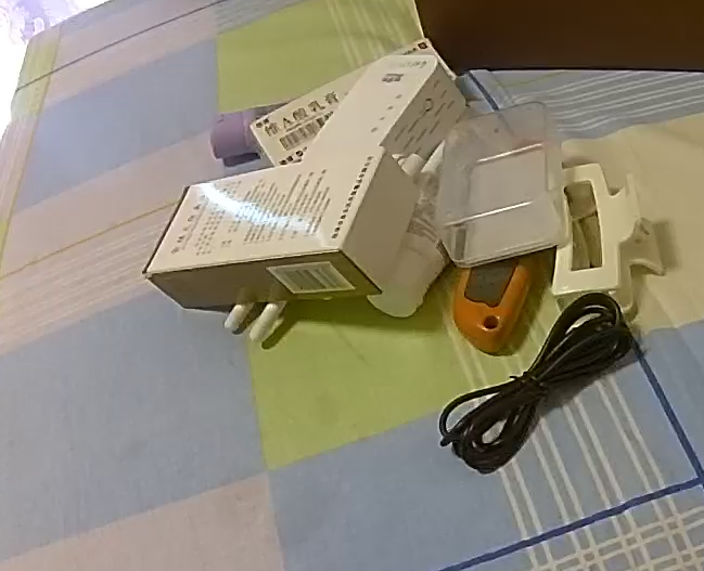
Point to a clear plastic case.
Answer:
(506, 184)

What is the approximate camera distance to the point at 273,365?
0.406 metres

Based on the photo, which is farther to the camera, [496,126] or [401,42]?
[401,42]

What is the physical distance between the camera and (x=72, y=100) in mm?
689

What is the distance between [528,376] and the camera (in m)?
0.338

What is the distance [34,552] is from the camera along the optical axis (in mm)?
373

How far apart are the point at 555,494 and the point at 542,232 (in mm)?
126

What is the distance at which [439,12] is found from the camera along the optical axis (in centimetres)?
50.4

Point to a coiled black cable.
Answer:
[540, 381]

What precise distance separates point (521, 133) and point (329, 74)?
0.188 metres

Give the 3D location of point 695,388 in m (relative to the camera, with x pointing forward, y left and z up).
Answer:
(0.324, -0.146, -0.043)

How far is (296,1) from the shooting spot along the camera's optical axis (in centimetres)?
68.4

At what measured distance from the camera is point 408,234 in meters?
0.389

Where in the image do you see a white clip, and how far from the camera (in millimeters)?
(602, 234), 365 millimeters

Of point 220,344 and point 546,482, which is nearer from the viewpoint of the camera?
point 546,482

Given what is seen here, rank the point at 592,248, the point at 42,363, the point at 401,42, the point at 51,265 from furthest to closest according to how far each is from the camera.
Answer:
the point at 401,42, the point at 51,265, the point at 42,363, the point at 592,248

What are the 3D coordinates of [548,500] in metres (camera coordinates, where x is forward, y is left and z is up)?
(0.312, -0.078, -0.086)

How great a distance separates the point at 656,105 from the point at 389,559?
31.1 centimetres

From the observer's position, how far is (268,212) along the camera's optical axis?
392 millimetres

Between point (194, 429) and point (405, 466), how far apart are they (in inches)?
4.47

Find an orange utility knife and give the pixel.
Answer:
(490,305)
